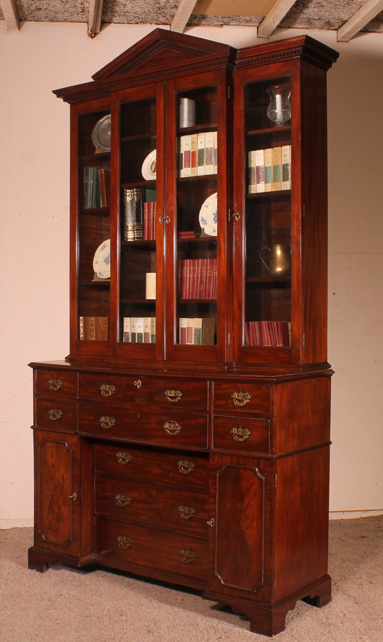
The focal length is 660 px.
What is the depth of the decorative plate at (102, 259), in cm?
325.6
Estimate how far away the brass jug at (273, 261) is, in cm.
271.3
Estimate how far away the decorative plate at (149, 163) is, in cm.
303.9
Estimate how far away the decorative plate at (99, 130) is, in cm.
324.6
